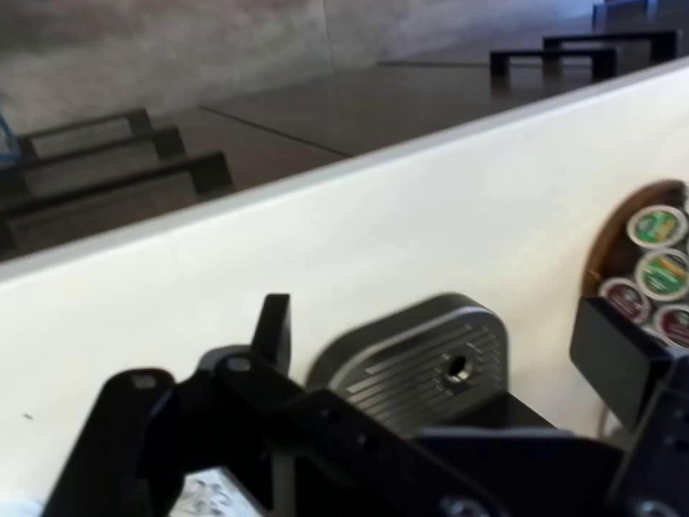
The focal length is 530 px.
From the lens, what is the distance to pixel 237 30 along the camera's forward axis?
3.731ft

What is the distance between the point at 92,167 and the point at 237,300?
13.36 inches

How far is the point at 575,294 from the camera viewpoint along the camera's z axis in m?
0.574

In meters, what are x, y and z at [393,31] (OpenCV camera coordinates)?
(0.120, -0.556, 1.299)

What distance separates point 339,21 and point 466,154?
3.064 ft

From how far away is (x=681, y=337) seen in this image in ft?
1.719

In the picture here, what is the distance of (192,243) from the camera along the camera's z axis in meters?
0.352

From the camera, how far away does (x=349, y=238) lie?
1.344 ft

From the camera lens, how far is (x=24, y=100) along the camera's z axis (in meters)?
1.003

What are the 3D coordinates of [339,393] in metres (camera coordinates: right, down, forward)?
(-0.004, 0.109, 0.423)

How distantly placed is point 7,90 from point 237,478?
1132 mm

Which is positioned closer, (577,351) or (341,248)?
(577,351)

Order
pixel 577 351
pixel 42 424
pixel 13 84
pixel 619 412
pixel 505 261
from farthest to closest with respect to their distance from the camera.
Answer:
pixel 13 84 > pixel 505 261 > pixel 42 424 > pixel 577 351 > pixel 619 412

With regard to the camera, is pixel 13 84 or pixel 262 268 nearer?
pixel 262 268

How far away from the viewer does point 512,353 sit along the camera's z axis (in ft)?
1.836

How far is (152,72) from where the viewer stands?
42.83 inches

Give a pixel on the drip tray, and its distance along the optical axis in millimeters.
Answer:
(414, 360), 449 millimeters

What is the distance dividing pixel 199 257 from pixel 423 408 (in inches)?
9.71
